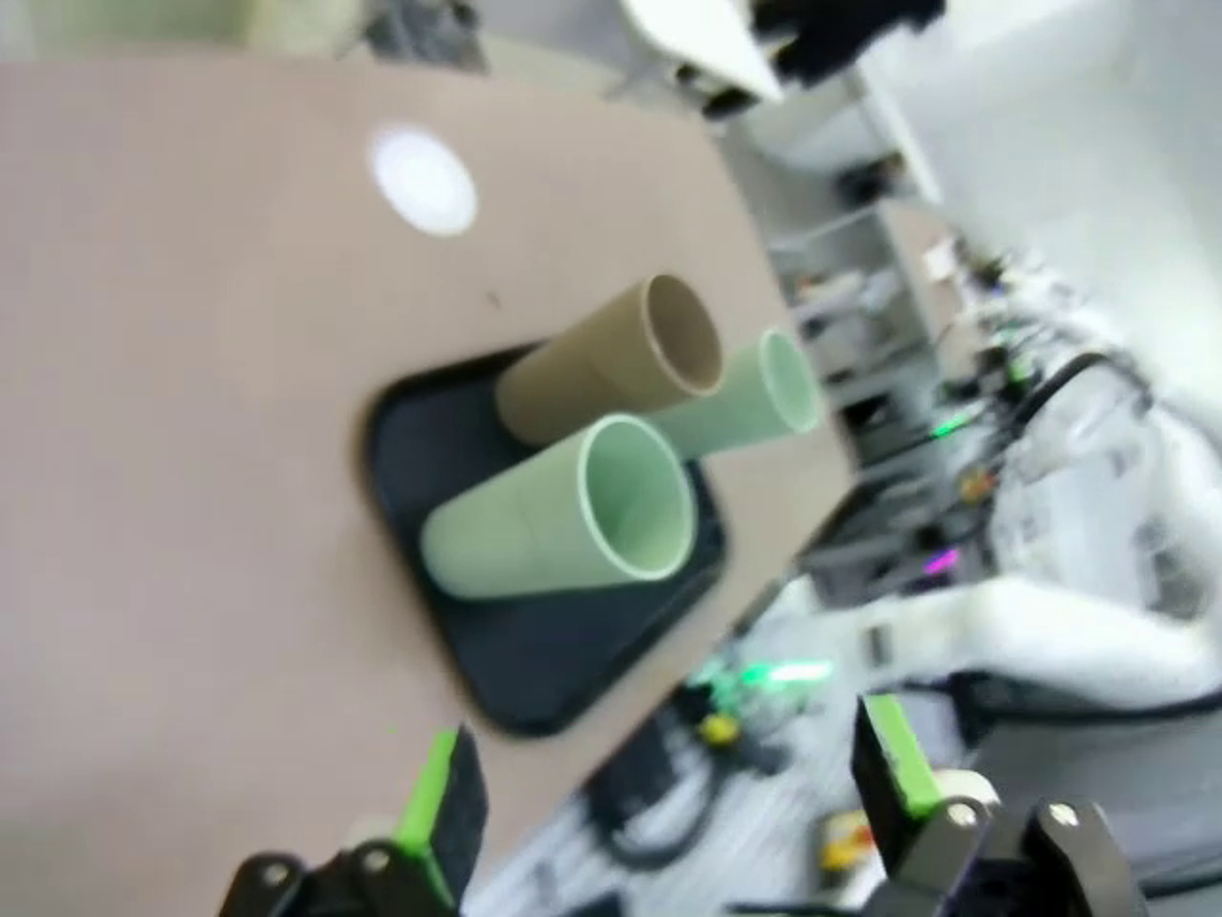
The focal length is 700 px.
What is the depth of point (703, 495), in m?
0.680
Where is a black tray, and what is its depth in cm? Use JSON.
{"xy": [537, 658], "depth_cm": 48.1}
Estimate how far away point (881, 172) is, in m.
4.421
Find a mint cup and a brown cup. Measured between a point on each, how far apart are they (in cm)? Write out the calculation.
Mint cup: pixel (554, 516), depth ≈ 34.4 cm
Brown cup: pixel (642, 354), depth ≈ 41.5 cm
Offset across the image ≈ 10.4 cm
Depth offset = 41.5 - 34.4 = 7.1 cm
Straight-line distance = sqrt(offset across the image^2 + depth offset^2) = sqrt(10.4^2 + 7.1^2) = 12.6 cm
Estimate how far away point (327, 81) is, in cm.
45.9
